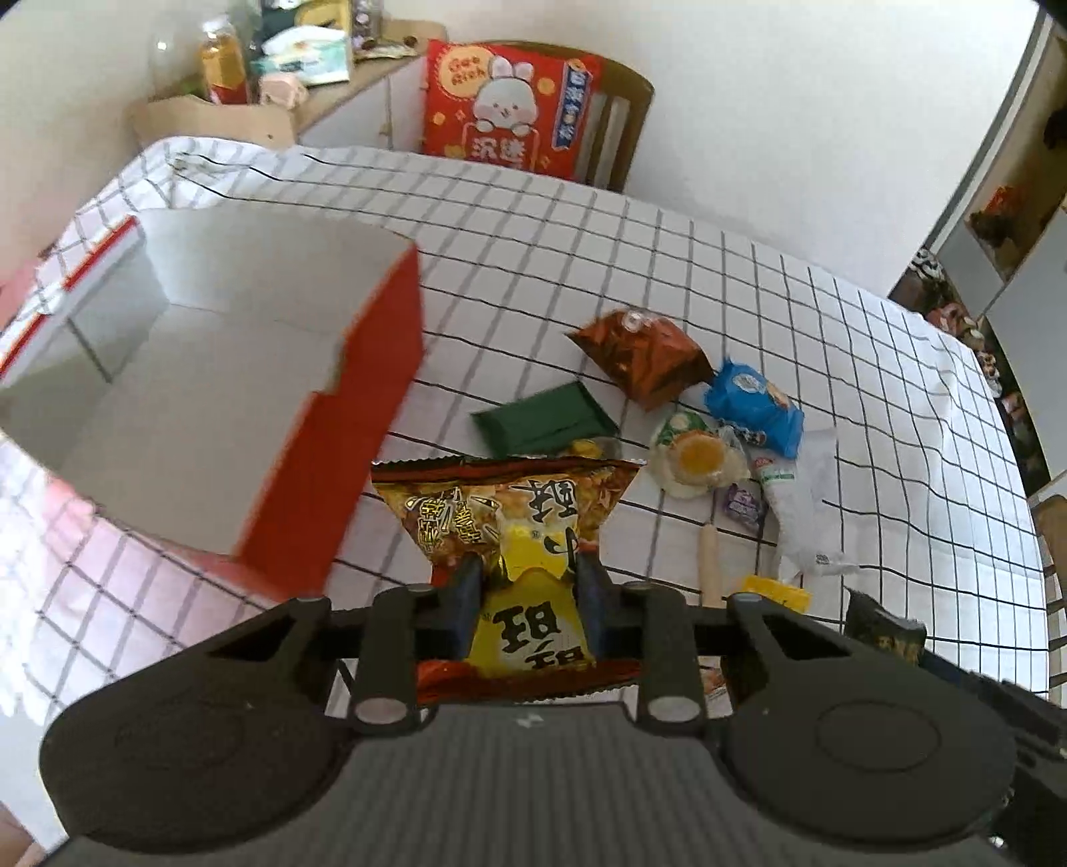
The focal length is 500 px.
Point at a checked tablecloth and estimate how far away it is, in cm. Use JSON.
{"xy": [667, 281], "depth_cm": 44.7}
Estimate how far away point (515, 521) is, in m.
0.138
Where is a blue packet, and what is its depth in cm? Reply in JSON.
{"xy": [754, 407], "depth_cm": 33.2}
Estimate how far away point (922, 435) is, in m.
0.386
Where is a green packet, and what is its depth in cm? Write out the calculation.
Position in the image: (547, 424)
Opposite edges: (483, 444), (600, 406)
Span in pixels = √((600 − 483)² + (444 − 406)²) = 123 px
Actual span ≈ 8.6 cm
Distance = focal length × actual span / span in pixels = 500 × 8.6 / 123 = 35.0 cm
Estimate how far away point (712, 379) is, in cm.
35.3
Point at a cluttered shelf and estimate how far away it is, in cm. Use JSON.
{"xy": [267, 74], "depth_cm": 55.5}
